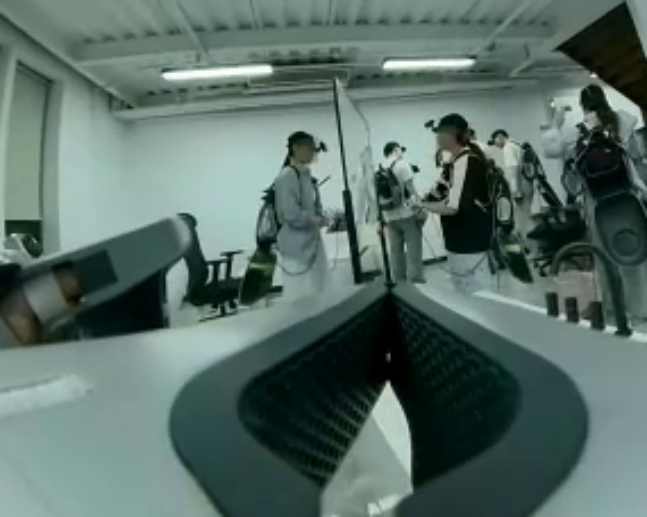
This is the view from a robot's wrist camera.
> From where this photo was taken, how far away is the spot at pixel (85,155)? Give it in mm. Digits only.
3609
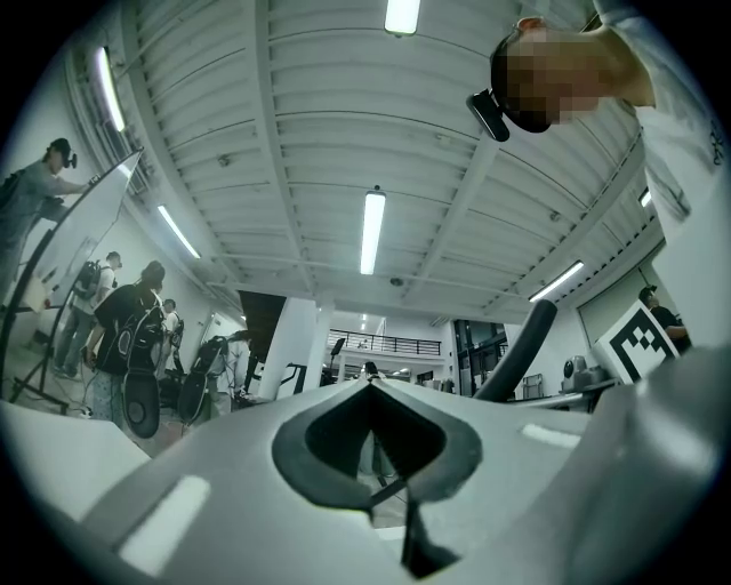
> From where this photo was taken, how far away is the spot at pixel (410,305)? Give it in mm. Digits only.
3225
